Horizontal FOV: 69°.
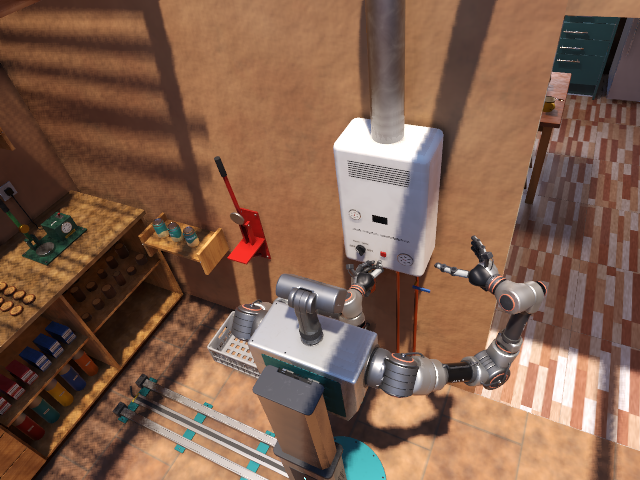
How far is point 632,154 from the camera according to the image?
3.937 m

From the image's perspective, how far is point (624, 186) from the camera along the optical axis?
3670mm

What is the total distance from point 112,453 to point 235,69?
222.0 centimetres

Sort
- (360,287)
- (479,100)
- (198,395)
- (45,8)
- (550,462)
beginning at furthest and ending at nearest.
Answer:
(198,395) → (550,462) → (45,8) → (360,287) → (479,100)

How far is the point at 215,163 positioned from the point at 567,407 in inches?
89.00

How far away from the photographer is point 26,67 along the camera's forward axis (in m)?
2.376

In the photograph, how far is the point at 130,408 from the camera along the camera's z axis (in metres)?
2.795

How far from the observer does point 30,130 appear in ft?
8.781

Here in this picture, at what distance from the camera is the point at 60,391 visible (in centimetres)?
269.6

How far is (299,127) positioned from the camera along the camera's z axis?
184.2 cm

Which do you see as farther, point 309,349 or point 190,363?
point 190,363

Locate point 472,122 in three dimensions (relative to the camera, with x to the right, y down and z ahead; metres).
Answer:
(0.497, -0.383, 1.503)

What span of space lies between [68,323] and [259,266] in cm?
116.1

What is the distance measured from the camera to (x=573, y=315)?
9.507ft

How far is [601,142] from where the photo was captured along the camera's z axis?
13.466ft

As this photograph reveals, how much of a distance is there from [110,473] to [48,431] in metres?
0.476

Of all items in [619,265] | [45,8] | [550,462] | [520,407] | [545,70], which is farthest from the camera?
[619,265]

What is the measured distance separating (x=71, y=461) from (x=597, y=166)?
4.371 meters

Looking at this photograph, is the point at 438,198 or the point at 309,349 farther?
the point at 438,198

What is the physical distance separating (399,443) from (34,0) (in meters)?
2.645

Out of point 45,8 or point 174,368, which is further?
point 174,368

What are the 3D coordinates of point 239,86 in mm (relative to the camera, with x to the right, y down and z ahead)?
(-320, -610, 1834)

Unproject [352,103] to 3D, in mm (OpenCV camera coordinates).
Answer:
(117, -490, 1656)
